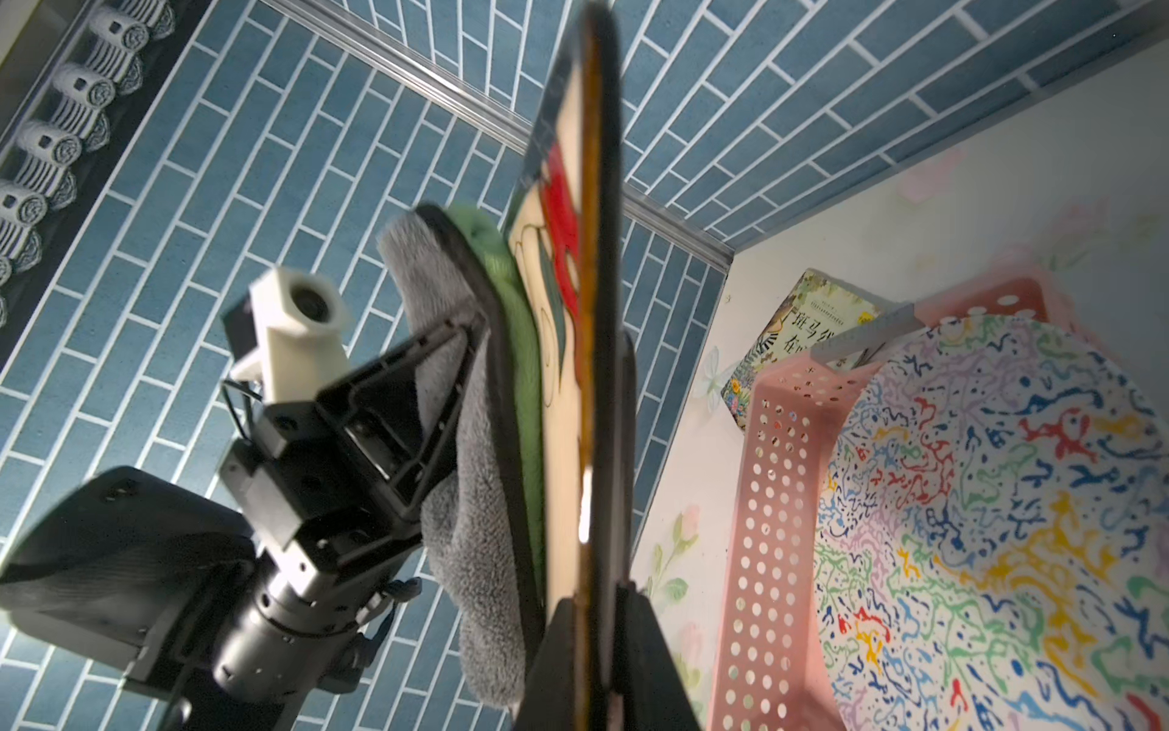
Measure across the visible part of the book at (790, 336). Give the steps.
Physical size: about 19.9 cm
Endpoints: (722, 396), (848, 287)
Size in the image = sqrt((848 - 722)^2 + (396 - 287)^2) = 167 px
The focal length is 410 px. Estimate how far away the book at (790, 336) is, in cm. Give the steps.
Distance from the camera = focal length * physical size / size in the image = 410 * 19.9 / 167 = 48.9 cm
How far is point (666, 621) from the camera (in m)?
0.514
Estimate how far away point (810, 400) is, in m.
0.378
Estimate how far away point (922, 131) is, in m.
0.424
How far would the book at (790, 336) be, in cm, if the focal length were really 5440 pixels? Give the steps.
Distance from the camera = focal length * physical size / size in the image = 5440 * 19.9 / 167 = 648.2 cm
